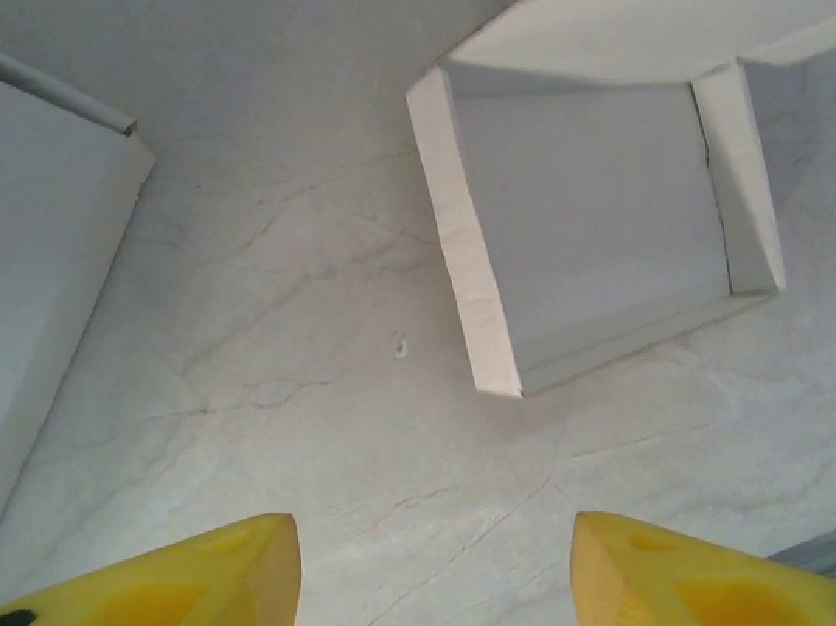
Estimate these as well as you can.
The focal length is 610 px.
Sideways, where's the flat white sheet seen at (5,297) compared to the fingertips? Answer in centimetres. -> Left by 13.6 centimetres.
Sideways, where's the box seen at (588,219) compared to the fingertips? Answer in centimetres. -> Right by 7.8 centimetres.
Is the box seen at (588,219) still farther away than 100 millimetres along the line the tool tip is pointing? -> Yes.
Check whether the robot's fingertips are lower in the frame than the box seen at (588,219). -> Yes.
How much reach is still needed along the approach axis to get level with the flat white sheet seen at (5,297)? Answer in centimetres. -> Approx. 10.8 centimetres.
